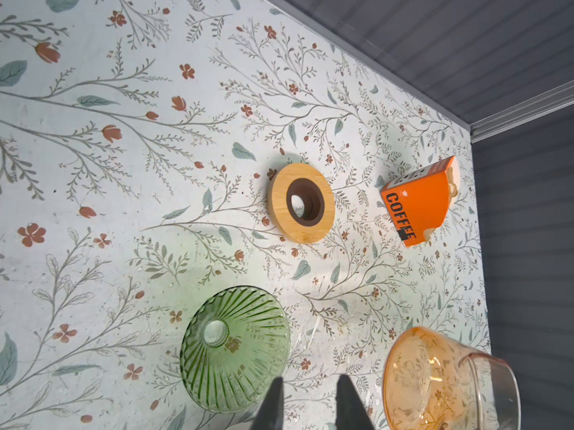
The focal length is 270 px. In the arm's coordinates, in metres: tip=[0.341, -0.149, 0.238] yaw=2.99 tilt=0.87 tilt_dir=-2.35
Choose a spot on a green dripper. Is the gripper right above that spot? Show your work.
Green dripper: at (235, 348)
Where the gripper would land: (178, 331)
Gap right in the image ≈ 0.054 m
Gap up in the image ≈ -0.019 m
Image right, in the arm's axes = (cos(yaw), sin(yaw)) = (cos(2.99), sin(2.99)) = (-0.989, 0.151)
Image up, in the arm's axes = (-sin(yaw), cos(yaw)) = (-0.151, -0.989)
Move = gap right · image right + gap up · image up = 0.054 · (-0.989, 0.151) + (-0.019) · (-0.151, -0.989) = (-0.051, 0.027) m
New position = tip + move = (0.341, -0.149) + (-0.051, 0.027) = (0.290, -0.122) m
Distance to move = √((-0.051)² + 0.027²) = 0.058 m
Lined up (within 0.02 m)? 0.058 ≥ 0.02, so no
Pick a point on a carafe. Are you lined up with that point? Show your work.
Carafe: at (437, 388)
Where the gripper would land: (178, 331)
Gap right in the image ≈ 0.167 m
Gap up in the image ≈ -0.038 m
Image right, in the arm's axes = (cos(yaw), sin(yaw)) = (cos(2.99), sin(2.99)) = (-0.989, 0.151)
Image up, in the arm's axes = (-sin(yaw), cos(yaw)) = (-0.151, -0.989)
Move = gap right · image right + gap up · image up = 0.167 · (-0.989, 0.151) + (-0.038) · (-0.151, -0.989) = (-0.159, 0.063) m
New position = tip + move = (0.341, -0.149) + (-0.159, 0.063) = (0.182, -0.086) m
Distance to move = √((-0.159)² + 0.063²) = 0.171 m
Lined up (within 0.02 m)? 0.171 ≥ 0.02, so no
